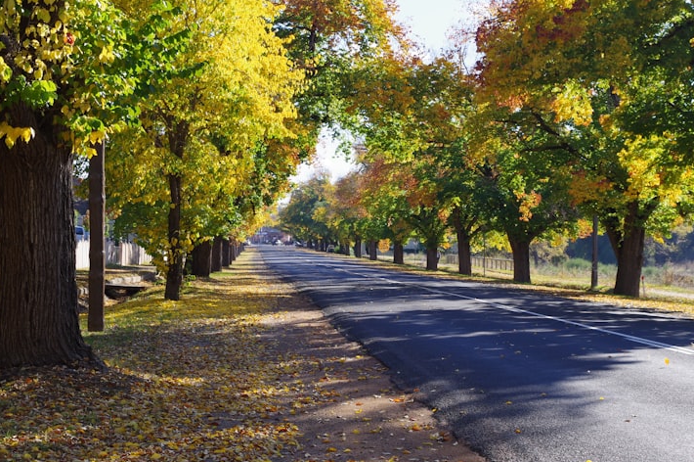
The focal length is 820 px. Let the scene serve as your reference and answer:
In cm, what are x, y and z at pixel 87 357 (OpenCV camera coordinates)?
(-289, 141, 893)

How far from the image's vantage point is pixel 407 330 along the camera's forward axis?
15.6m

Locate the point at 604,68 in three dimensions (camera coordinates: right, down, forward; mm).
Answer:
(6005, -3808, 19568)

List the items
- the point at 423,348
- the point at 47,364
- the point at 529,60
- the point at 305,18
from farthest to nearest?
the point at 305,18
the point at 529,60
the point at 423,348
the point at 47,364

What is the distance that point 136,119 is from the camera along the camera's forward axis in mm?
9271

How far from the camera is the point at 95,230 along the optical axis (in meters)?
14.2

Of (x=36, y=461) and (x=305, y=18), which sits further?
(x=305, y=18)

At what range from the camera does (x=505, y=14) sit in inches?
960

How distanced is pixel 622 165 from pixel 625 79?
26.0 ft

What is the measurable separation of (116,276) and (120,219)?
3.93 m

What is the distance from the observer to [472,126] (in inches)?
1073

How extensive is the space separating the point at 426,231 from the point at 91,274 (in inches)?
1649

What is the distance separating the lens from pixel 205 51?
56.0ft

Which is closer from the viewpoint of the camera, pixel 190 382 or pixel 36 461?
pixel 36 461

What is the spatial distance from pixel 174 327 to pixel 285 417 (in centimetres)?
784

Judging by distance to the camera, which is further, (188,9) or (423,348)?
(188,9)

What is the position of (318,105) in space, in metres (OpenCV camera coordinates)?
(-0.91, -3.95, 25.67)

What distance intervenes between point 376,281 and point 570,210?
11061mm

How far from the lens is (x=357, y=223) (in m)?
74.5

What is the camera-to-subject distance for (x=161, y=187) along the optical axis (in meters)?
20.1

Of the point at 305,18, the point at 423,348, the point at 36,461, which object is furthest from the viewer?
the point at 305,18

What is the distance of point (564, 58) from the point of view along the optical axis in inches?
784

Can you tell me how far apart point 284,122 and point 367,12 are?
4726mm
